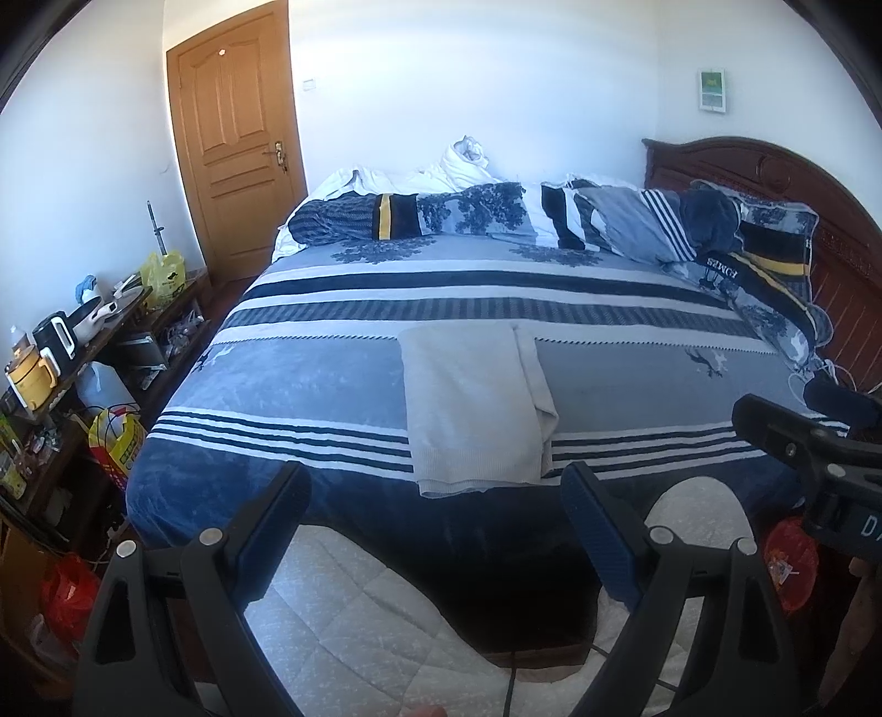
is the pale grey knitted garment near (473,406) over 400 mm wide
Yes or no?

No

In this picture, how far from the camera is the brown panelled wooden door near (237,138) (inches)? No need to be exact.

Approx. 62 in

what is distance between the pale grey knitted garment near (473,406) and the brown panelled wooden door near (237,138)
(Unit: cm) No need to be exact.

Approx. 238 cm

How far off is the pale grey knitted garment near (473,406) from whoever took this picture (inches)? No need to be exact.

Approx. 20 in

